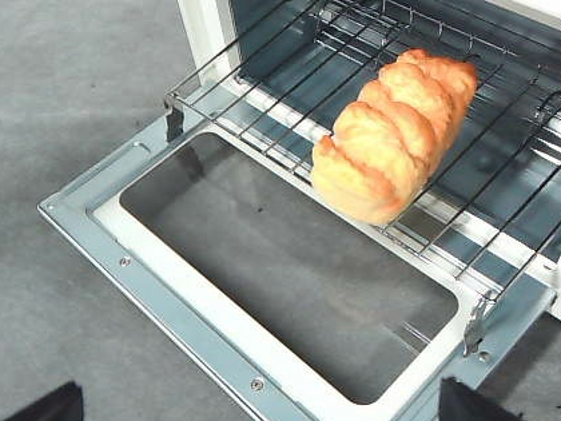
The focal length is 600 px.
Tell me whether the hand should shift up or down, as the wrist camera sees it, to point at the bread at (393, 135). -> Up.
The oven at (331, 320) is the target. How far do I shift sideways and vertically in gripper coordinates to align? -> Right: 4.6 centimeters; down: 10.7 centimeters.
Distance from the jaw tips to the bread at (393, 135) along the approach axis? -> 20.2 centimeters.
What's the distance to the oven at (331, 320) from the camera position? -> 38.6 centimeters.
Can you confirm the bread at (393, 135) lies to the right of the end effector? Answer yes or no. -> Yes.
